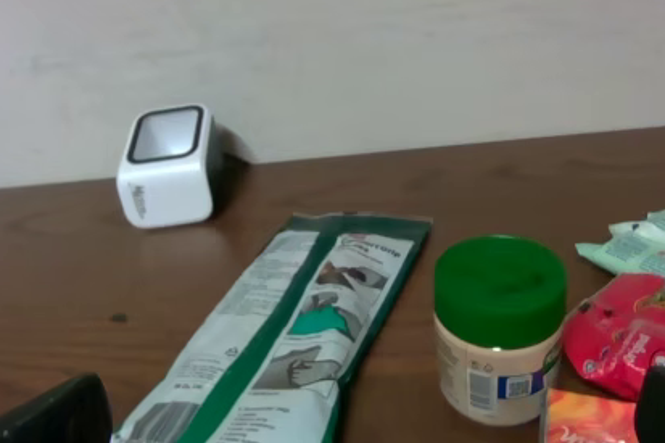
Does the green-lidded jar measure less than 7.5 centimeters from side to side? Write 1 for yes and 0 for no.

1

How long is the green-lidded jar?

9.9 centimeters.

In this picture, how far from the camera is the green-lidded jar?

25.7 centimeters.

